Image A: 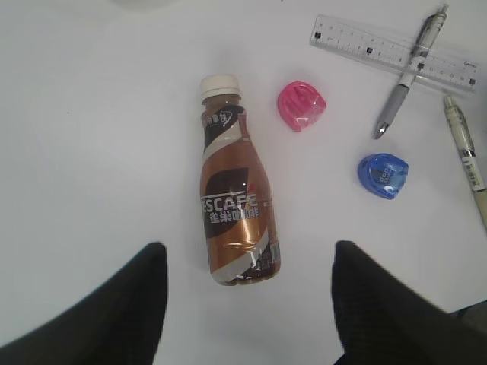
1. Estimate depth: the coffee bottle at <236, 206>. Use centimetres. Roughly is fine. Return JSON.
{"result_cm": 28}
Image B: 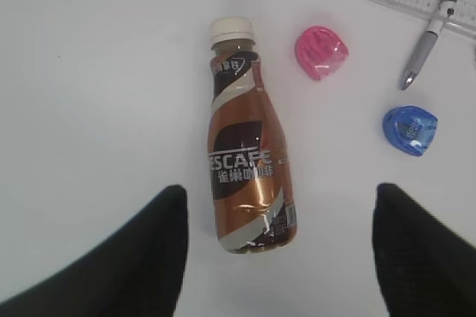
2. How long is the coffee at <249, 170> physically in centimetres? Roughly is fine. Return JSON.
{"result_cm": 16}
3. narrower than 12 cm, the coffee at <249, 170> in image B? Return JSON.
{"result": true}
